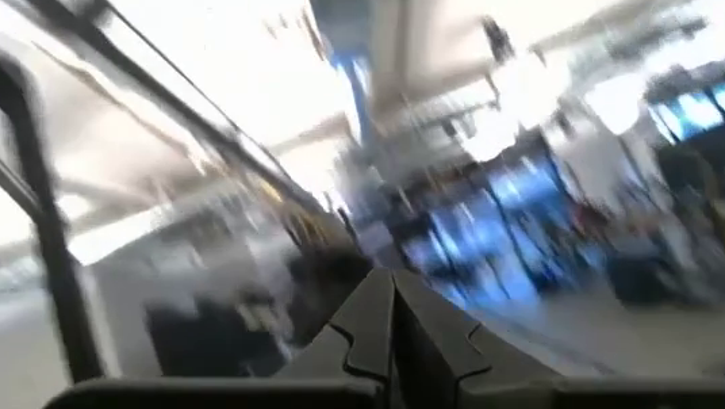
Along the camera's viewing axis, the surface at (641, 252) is 3.9 meters out.
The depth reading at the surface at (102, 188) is 3.4 meters.
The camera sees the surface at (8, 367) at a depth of 2.7 meters.
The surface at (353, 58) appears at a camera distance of 3.0 meters.
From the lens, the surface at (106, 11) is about 1.6 meters away.
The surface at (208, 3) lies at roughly 2.1 meters from the camera.
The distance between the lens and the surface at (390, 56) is 3.1 meters.
